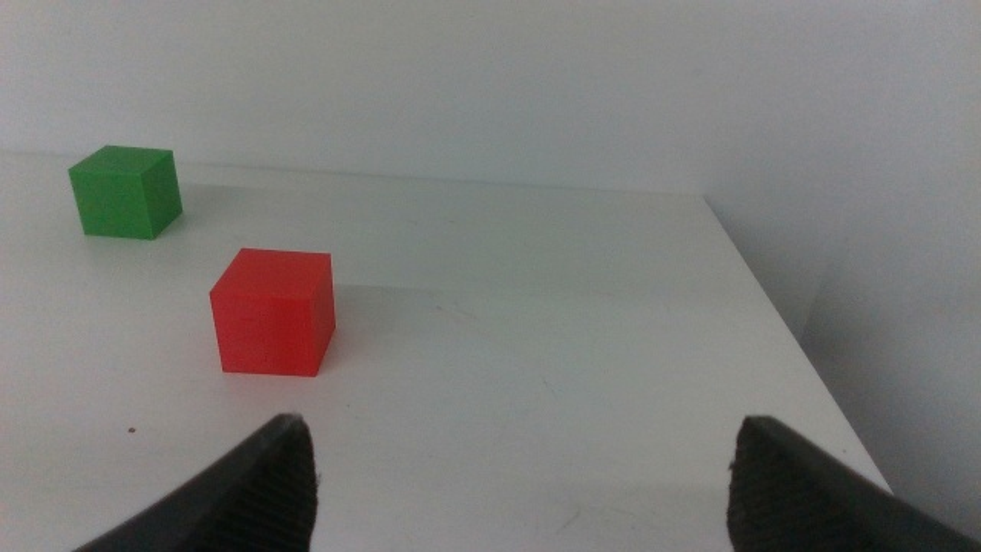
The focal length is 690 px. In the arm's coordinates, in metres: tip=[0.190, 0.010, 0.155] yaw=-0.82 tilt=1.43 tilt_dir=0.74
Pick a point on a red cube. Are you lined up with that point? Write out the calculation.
Red cube: at (275, 312)
Where the gripper would land if it went straight down: below the image
Error right in the image ≈ -0.109 m
Error up in the image ≈ 0.216 m
Image right, in the arm's axes = (cos(yaw), sin(yaw)) = (cos(-0.82), sin(-0.82)) = (0.682, -0.731)
Image up, in the arm's axes = (-sin(yaw), cos(yaw)) = (0.731, 0.682)
Move = error right * image right + error up * image up = -0.109 * (0.682, -0.731) + 0.216 * (0.731, 0.682) = (0.084, 0.227) m
Goal = tip + move = (0.190, 0.010) + (0.084, 0.227) = (0.274, 0.237) m
Length of the move = sqrt(0.084^2 + 0.227^2) = 0.242 m
Lined up (within 0.02 m)? 0.242 >= 0.02, so no
